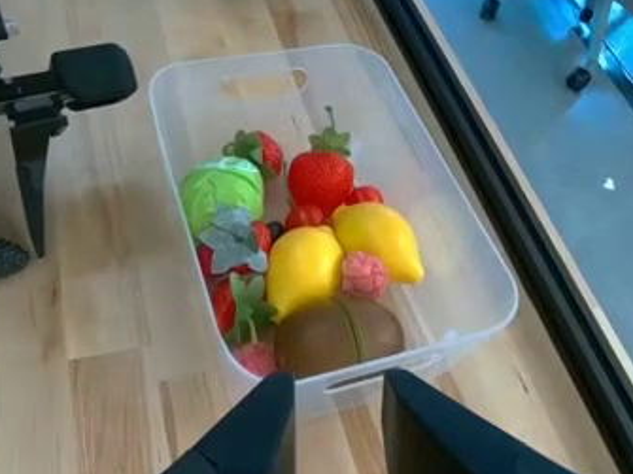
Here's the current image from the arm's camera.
(1) What is the true length of the brown kiwi, not its size in pixels in m? Format: JSON
Solution: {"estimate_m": 0.064}
(2) Tell me how wide the brown kiwi is. Measure in m. Format: JSON
Solution: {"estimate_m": 0.036}
(3) What is the distance between the camera and the tupperware in m? Format: JSON
Solution: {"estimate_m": 0.330}
